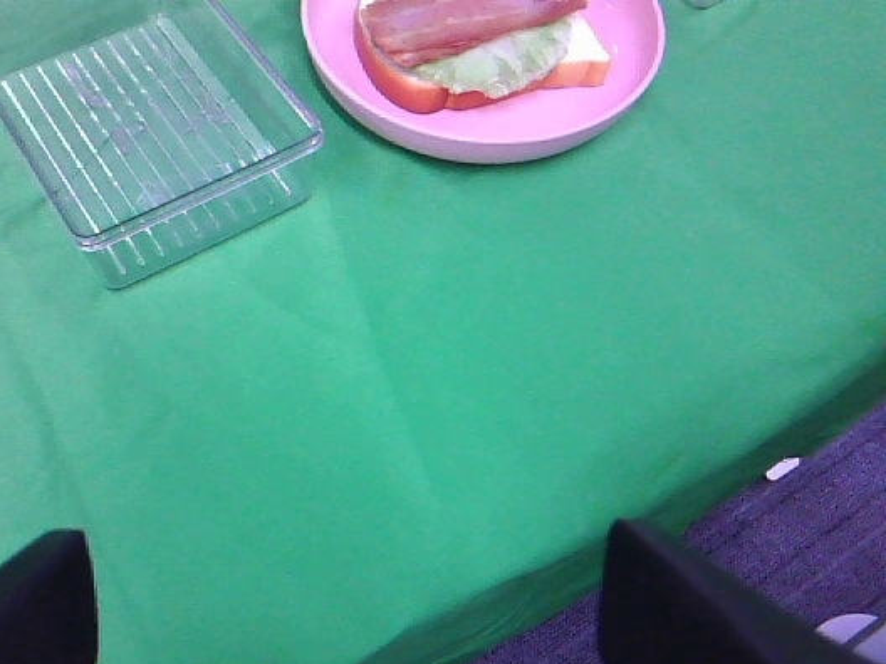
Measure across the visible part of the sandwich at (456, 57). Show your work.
Actual size: about 14.4 cm
Edge pixels: (359, 57), (609, 57)
Size in the image = 609 - 359 = 250 px
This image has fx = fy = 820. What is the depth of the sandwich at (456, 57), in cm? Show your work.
Depth = focal length * actual size / size in the image = 820 * 14.4 / 250 = 47.2 cm
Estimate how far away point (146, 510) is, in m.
0.367
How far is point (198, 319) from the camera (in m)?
0.416
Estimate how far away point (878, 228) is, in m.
0.454
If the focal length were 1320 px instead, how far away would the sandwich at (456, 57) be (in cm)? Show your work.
Depth = focal length * actual size / size in the image = 1320 * 14.4 / 250 = 76.0 cm
